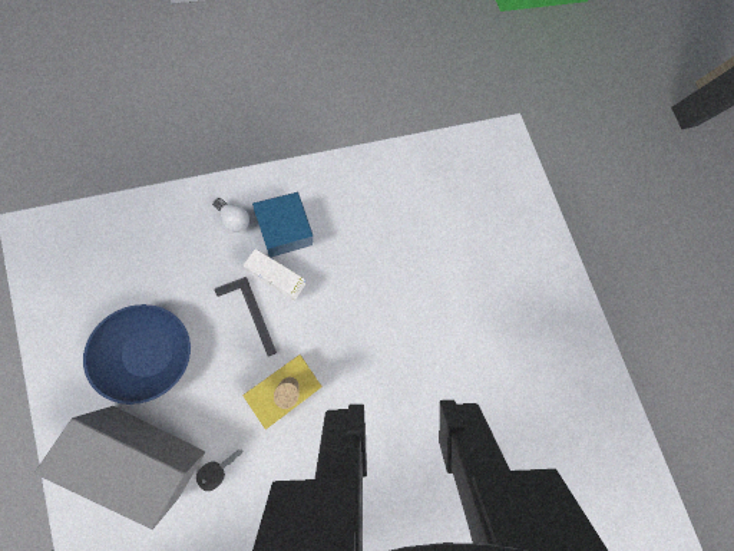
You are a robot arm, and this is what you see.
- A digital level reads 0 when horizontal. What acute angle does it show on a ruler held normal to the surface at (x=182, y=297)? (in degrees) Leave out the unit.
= 90
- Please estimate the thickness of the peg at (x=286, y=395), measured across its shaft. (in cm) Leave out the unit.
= 2
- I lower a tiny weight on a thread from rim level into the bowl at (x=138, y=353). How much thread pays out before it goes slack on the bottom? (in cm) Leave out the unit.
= 2
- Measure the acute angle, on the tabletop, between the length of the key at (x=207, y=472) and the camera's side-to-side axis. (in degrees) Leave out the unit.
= 38
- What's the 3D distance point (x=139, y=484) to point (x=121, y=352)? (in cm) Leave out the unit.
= 12
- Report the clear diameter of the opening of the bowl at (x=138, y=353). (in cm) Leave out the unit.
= 8
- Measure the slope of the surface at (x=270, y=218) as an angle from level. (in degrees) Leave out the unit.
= 0
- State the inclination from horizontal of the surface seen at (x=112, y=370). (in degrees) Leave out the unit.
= 39
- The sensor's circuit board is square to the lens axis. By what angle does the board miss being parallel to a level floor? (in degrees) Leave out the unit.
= 16
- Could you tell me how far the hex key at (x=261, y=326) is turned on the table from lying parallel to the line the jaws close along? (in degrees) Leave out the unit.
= 68
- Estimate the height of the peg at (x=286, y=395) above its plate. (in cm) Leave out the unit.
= 6
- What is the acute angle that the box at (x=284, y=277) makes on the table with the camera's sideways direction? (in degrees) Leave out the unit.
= 30
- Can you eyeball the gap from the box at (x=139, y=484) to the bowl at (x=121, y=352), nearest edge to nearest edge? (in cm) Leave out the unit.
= 1
